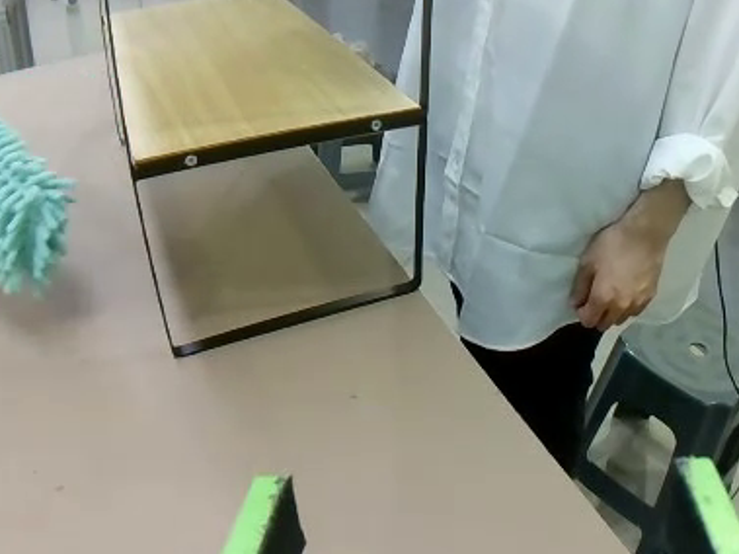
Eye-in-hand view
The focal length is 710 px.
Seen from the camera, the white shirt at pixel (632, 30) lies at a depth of 57.1 centimeters.
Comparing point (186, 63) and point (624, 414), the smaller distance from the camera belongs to point (186, 63).
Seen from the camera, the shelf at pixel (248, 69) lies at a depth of 55.8 centimeters.
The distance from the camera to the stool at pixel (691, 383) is 114.4 centimeters.
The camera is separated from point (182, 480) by 42.9 centimeters.
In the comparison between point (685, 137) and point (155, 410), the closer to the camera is point (155, 410).
